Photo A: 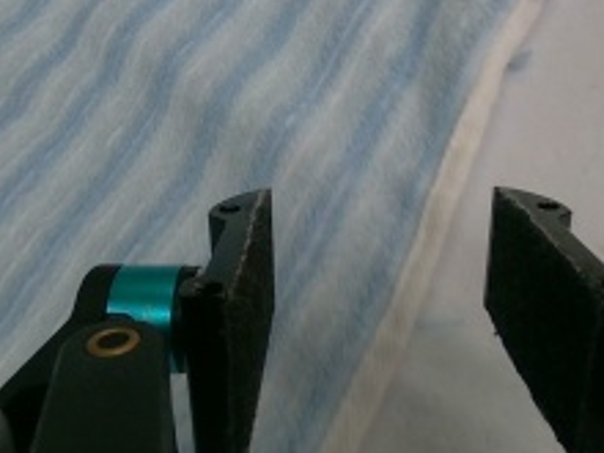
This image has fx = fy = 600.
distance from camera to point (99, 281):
8.3 cm.
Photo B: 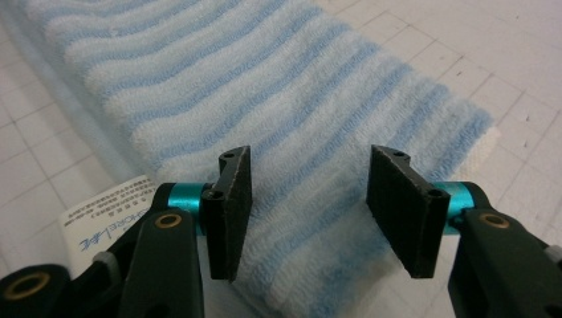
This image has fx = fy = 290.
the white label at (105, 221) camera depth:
11.1 cm.
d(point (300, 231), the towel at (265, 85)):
8.5 cm.
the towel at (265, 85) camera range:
15.0 cm.
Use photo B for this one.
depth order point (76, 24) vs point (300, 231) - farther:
Point (76, 24).
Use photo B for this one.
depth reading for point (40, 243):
10.6 cm.
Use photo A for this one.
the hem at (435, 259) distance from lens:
13.5 cm.
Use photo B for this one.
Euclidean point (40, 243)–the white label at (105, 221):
2.3 cm.
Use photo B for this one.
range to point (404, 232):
7.5 cm.
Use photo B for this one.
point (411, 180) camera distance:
7.3 cm.
